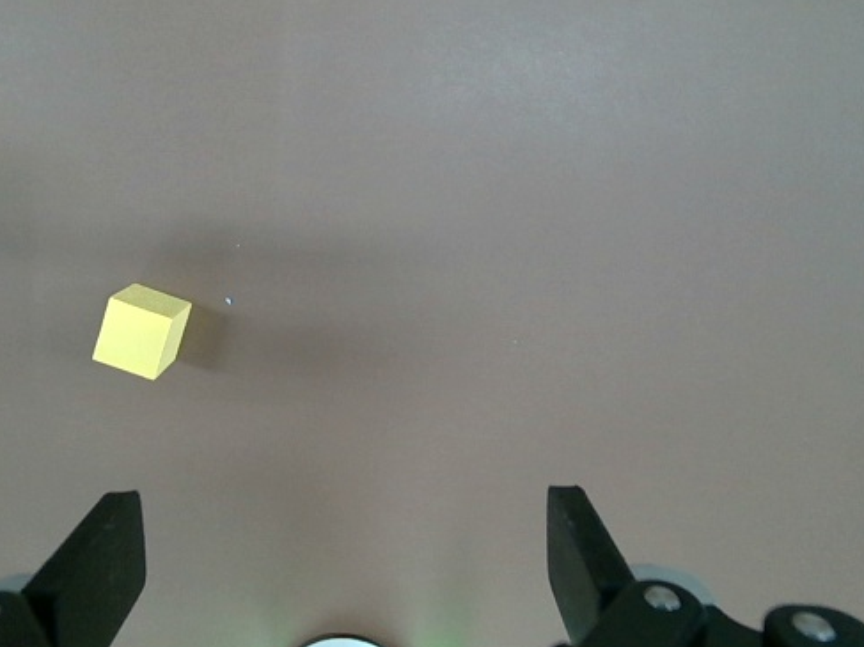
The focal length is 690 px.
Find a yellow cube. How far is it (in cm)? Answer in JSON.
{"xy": [144, 319], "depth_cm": 61.1}
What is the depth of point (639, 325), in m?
0.660
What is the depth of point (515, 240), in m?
0.650
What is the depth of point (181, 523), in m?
0.712
